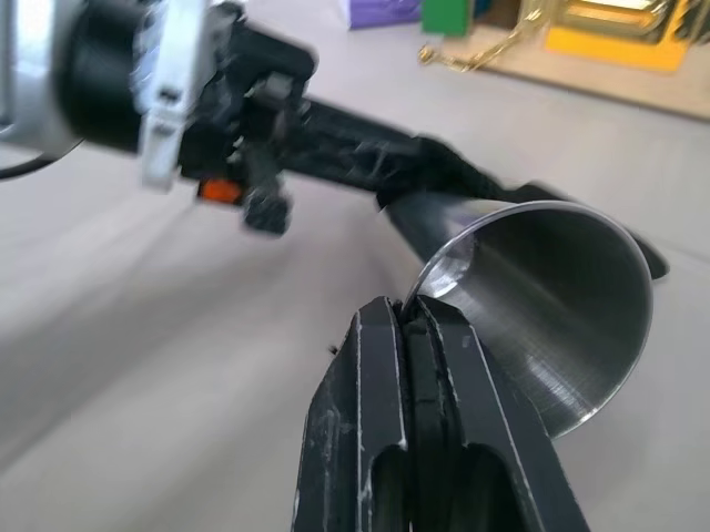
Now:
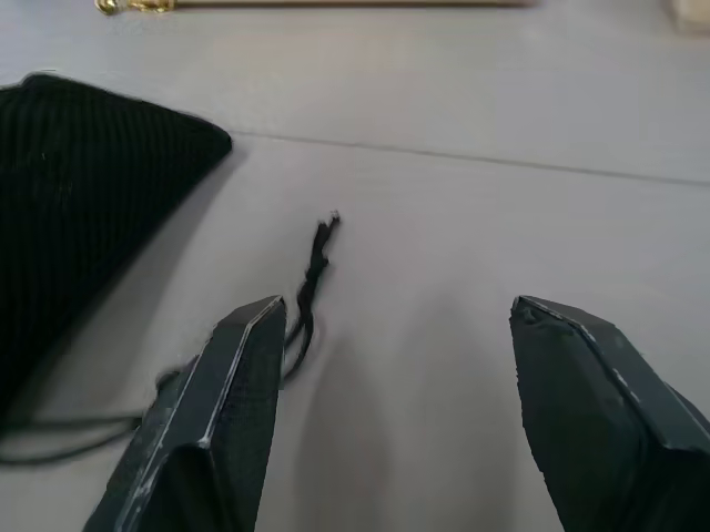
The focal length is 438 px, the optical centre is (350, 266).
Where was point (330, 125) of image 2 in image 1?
[604, 198]
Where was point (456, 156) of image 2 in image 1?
[702, 248]
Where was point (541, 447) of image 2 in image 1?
on the gripper
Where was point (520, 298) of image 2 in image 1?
on the gripper
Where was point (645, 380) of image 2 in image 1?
on the gripper
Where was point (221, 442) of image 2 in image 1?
on the gripper
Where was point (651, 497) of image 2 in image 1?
on the gripper
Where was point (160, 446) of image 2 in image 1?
on the gripper
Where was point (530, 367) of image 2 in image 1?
on the gripper
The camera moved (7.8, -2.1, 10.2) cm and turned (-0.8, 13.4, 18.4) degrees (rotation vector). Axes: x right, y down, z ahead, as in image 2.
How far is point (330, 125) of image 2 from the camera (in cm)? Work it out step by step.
In image 1: (604, 198)
Lens distortion: small
Corrected for the turn = (604, 198) rotated by (0.8, -13.4, -18.4) degrees = (453, 144)
Shift in x = 453 − 330 = 123 px
Pixels from centre = 453 − 350 = 103 px
Depth = (focal length × move right − pixels from centre × move ahead) / shift = (438 × 7.8 − 103 × 10.2) / 123 = (3416.4 − 1050.6) / 123 = 2365.8 / 123 = 19.2 cm
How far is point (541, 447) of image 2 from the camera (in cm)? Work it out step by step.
In image 1: it moves with the camera, so can't triangulate
Depth ≈ 8.2 cm
